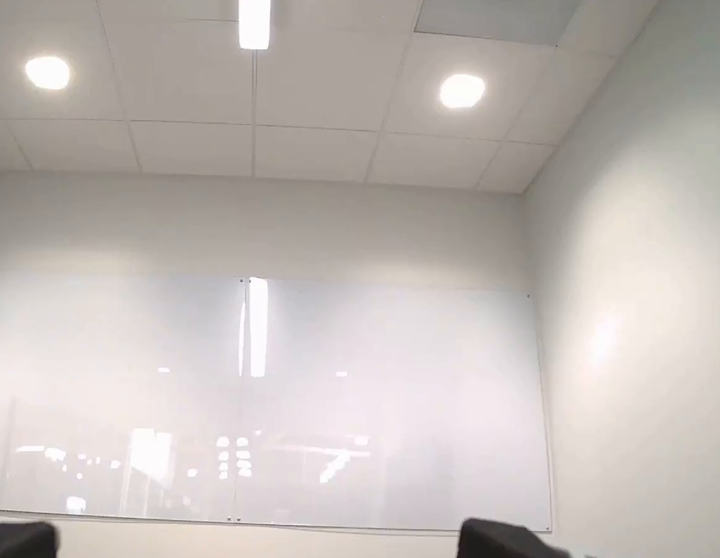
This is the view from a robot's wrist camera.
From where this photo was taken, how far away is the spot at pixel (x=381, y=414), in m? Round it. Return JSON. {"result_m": 2.86}
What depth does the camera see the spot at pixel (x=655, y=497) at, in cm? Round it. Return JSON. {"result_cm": 209}
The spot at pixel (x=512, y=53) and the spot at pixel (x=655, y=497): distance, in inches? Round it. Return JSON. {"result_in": 71}
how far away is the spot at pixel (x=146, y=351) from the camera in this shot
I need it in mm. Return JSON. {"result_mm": 2812}
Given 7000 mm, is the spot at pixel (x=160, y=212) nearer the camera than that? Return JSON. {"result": true}
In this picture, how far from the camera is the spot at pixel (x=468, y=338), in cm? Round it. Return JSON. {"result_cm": 311}
